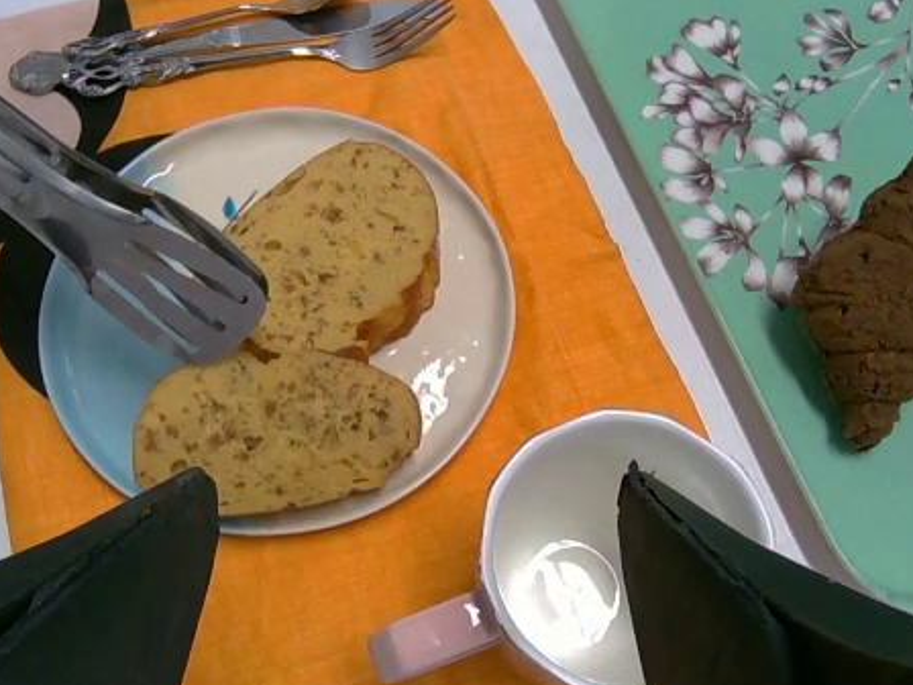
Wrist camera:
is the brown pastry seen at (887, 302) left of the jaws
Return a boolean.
false
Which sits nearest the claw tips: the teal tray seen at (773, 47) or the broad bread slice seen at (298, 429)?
the broad bread slice
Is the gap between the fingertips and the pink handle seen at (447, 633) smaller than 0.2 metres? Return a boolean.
true
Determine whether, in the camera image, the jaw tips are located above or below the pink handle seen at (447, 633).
above
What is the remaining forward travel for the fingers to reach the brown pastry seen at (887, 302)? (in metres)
around 0.155 metres
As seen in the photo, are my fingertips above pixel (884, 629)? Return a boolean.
true
